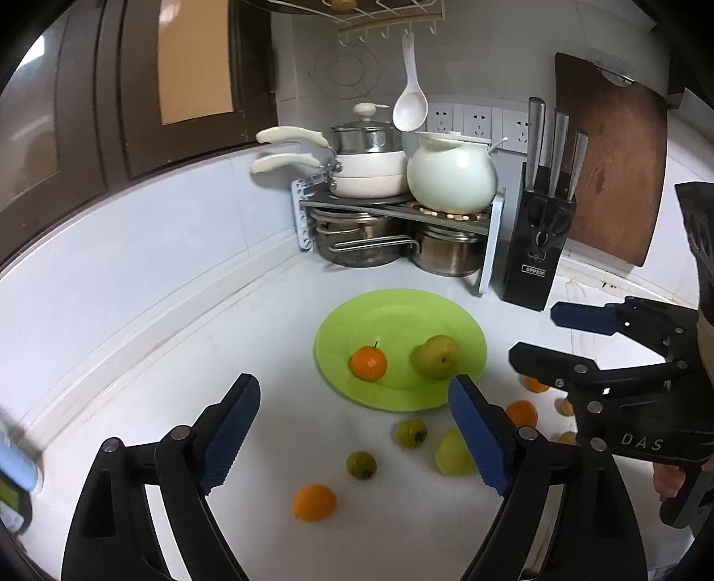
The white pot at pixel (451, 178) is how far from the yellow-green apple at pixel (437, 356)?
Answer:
Roughly 25.5 centimetres
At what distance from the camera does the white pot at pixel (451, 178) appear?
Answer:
Roughly 35.5 centimetres
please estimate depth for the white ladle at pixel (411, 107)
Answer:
Roughly 40.3 centimetres
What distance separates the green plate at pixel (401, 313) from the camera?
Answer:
Roughly 40.9 centimetres
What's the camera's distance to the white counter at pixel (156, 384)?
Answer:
Roughly 31.0 centimetres
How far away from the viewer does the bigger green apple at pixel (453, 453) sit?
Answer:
Roughly 19.6 centimetres
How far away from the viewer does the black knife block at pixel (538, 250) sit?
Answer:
Roughly 35.4 centimetres
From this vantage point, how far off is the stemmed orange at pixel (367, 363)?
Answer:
Roughly 29.4 centimetres
